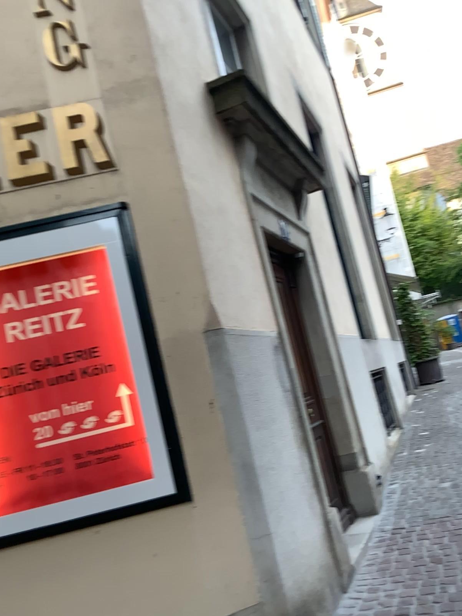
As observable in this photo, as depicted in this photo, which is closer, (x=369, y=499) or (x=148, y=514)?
(x=148, y=514)

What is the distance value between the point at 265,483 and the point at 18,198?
185cm

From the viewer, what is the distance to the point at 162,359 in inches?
114

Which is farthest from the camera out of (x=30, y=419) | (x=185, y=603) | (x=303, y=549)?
(x=303, y=549)

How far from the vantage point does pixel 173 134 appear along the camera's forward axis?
10.3 ft

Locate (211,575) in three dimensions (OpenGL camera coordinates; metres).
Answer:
(-0.09, -1.21, -2.76)

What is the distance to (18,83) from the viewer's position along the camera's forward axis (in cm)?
309

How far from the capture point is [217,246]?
336 cm

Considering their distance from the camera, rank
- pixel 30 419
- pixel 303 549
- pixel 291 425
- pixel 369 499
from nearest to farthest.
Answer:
pixel 30 419, pixel 303 549, pixel 291 425, pixel 369 499

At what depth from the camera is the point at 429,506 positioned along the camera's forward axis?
481 cm

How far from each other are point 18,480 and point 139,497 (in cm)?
60

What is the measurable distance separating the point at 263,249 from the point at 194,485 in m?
1.97

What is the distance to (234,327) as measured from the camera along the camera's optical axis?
3272 millimetres

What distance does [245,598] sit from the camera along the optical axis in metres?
2.75

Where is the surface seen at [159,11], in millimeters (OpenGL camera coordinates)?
(-395, 1646, -3438)

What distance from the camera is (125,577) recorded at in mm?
2754

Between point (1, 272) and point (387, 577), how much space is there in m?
2.82

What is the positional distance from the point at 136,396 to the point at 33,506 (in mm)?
702

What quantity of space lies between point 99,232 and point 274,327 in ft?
4.47

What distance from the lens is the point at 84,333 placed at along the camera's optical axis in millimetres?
3000

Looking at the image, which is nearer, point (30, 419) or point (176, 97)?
point (30, 419)

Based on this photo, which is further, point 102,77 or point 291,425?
point 291,425

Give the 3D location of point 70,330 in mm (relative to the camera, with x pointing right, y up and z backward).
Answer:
(-779, -109, -3000)
